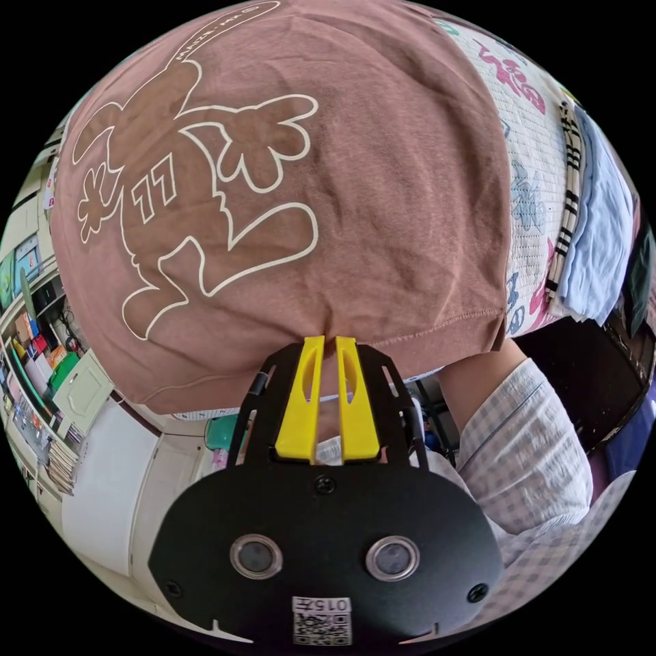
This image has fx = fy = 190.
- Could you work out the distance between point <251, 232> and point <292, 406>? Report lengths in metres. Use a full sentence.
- Between point <251, 232> and point <292, 406>, the distance is 0.115 meters.
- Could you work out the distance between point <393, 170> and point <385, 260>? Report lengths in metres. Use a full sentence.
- Between point <393, 170> and point <385, 260>, the distance is 0.065 meters.
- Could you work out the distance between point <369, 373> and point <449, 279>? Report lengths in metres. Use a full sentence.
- Between point <369, 373> and point <449, 279>, the distance is 0.114 meters.
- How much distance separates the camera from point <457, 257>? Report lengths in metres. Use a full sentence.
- The distance from the camera to point <457, 257> is 0.133 meters.
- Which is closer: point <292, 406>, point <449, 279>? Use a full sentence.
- When point <292, 406> and point <449, 279> are compared by distance to the camera, the closer is point <292, 406>.
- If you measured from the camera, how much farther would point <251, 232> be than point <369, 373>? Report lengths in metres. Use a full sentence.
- The distance from the camera to point <251, 232> exceeds that to point <369, 373> by 0.023 meters.
